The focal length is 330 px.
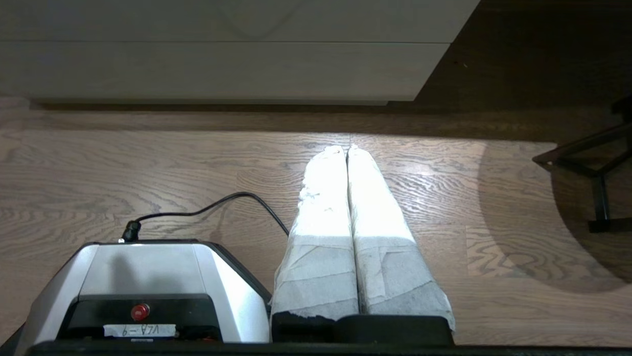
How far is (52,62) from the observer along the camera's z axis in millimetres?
696

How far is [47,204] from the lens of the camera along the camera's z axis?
34.98 inches

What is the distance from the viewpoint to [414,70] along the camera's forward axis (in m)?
0.677

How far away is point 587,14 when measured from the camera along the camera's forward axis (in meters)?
0.936

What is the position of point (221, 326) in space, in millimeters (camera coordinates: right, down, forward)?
(-165, 258, 575)

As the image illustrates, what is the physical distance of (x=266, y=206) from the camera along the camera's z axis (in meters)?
0.859

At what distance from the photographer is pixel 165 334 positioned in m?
0.580

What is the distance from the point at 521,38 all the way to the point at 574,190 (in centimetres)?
44.5

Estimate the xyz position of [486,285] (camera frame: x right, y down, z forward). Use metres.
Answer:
(0.415, 0.262, 0.798)

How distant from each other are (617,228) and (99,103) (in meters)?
1.361

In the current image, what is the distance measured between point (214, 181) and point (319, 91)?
365mm

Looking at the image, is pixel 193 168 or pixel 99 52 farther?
pixel 193 168

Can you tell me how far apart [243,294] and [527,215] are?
0.714 m

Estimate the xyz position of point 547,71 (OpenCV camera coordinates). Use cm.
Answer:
(64.3, -29.5, 90.3)

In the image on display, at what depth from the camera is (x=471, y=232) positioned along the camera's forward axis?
32.44 inches

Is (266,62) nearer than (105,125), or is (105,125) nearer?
(266,62)

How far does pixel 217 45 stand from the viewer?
0.614 meters

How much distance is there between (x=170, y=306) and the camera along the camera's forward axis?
59.1 centimetres

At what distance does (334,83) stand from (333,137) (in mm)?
179

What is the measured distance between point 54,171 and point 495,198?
119.0 centimetres
